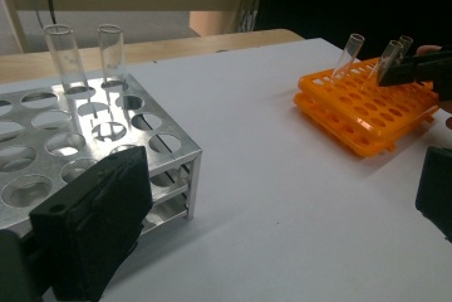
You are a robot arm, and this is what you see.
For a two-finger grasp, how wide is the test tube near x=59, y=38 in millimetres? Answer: 15
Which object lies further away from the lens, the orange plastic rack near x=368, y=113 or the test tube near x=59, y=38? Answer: orange plastic rack
